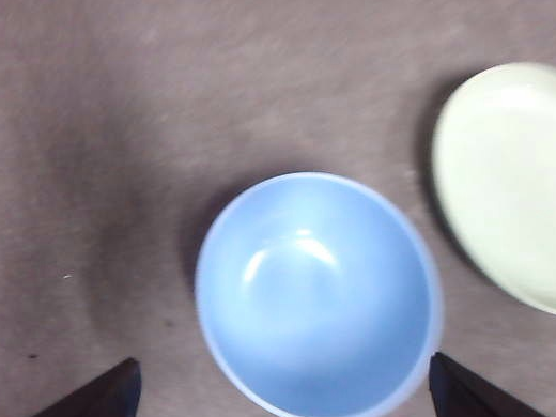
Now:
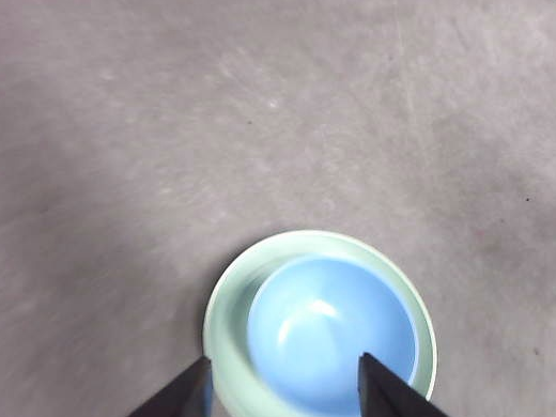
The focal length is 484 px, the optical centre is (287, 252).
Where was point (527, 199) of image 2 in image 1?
out of view
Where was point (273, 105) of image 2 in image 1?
out of view
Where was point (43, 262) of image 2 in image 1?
[280, 11]
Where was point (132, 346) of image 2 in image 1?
[353, 130]
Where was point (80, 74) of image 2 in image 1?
out of view
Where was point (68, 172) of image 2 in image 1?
out of view
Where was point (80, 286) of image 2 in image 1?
[313, 50]
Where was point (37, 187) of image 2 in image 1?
out of view
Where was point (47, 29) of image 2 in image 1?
out of view
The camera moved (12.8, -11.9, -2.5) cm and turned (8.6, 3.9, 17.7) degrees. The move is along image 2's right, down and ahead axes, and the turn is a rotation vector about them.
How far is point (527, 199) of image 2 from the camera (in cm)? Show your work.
Same point in image 1: out of view, so can't triangulate
Depth ≈ 56.1 cm
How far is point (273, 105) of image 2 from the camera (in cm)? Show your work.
Same point in image 1: out of view, so can't triangulate
Depth ≈ 54.5 cm
